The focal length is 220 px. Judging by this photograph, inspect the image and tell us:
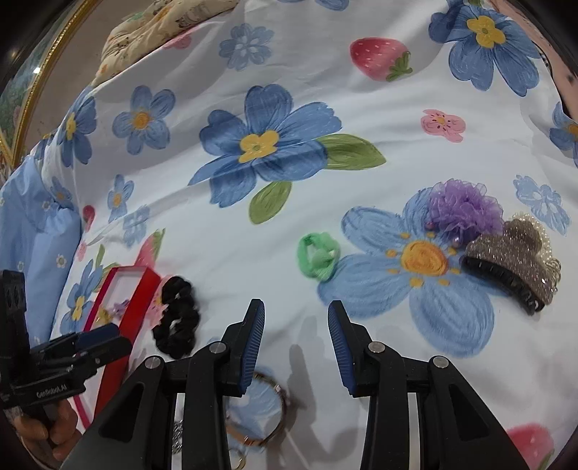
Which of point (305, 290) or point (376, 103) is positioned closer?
point (305, 290)

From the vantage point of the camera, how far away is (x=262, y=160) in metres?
0.315

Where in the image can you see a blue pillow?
(33, 230)

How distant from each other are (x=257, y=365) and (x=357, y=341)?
0.359ft

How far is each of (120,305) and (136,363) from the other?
0.104 m

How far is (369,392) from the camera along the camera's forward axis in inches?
2.52

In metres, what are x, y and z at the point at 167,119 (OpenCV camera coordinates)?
(-0.267, -0.274, 0.361)

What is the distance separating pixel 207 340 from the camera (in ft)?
0.618

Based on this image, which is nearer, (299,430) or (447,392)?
(447,392)

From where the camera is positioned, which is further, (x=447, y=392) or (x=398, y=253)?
(x=398, y=253)

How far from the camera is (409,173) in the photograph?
0.229 meters

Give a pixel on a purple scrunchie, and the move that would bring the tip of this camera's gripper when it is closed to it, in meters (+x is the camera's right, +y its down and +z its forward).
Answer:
(465, 205), offset (0.146, -0.073, 0.017)

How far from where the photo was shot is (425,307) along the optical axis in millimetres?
131

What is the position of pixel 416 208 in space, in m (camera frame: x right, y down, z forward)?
(0.125, -0.041, 0.198)

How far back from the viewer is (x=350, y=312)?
15.4 centimetres

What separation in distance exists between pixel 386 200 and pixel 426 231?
0.057 meters

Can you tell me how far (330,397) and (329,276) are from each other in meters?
0.097

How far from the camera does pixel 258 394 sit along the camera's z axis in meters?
0.146

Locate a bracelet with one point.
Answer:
(269, 412)

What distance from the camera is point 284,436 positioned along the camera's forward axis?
118 millimetres

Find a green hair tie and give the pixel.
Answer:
(319, 255)
